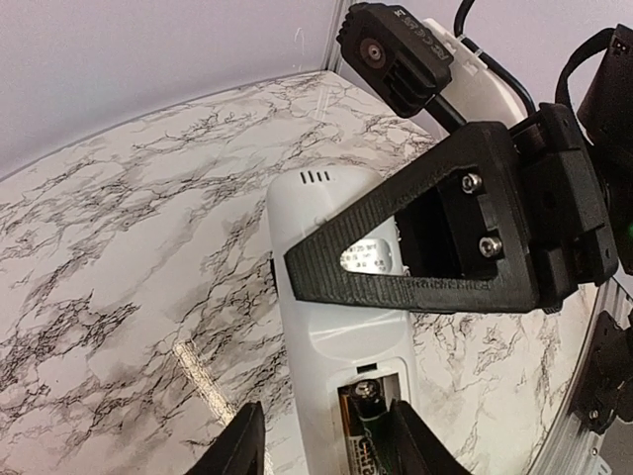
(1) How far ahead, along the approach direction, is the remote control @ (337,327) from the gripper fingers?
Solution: 19 mm
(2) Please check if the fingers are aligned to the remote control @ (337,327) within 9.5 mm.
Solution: No
